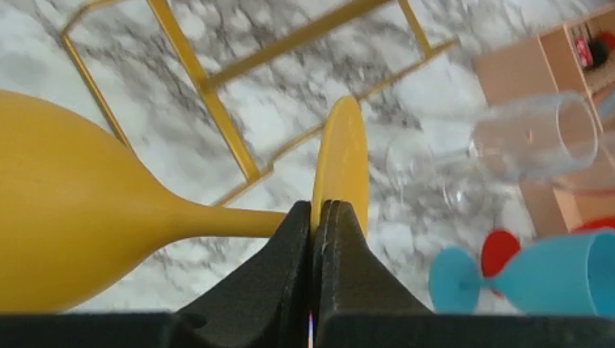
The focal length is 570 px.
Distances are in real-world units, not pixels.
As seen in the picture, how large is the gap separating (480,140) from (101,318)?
463 mm

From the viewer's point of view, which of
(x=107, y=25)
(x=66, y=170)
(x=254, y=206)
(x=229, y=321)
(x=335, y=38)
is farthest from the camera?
(x=335, y=38)

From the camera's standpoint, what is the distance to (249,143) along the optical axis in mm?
457

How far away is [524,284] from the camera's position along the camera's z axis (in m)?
0.462

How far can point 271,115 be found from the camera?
18.66 inches

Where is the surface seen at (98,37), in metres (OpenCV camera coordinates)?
(-0.146, -0.096, 0.402)

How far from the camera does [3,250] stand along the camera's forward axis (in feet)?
0.531

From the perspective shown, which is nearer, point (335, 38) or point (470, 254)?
point (335, 38)

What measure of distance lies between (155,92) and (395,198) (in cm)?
24.5

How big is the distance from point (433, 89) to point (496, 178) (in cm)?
16.2

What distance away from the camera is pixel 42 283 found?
0.170 meters

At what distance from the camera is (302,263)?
10.4 centimetres

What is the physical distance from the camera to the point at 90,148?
173mm

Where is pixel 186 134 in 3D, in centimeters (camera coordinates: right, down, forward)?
(-9.0, -3.0, 42.9)

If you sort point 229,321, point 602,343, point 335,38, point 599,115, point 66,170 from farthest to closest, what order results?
point 599,115 → point 335,38 → point 66,170 → point 229,321 → point 602,343

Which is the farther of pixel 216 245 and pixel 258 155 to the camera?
pixel 258 155

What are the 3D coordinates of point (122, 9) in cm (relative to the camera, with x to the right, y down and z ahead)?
(-13.4, -12.0, 41.4)

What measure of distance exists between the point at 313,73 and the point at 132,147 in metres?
0.178

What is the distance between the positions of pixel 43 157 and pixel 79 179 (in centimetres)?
1.1

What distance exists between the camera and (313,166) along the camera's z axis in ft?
1.609

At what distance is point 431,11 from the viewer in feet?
2.016

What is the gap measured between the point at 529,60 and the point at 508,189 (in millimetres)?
150

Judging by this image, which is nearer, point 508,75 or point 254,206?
point 254,206
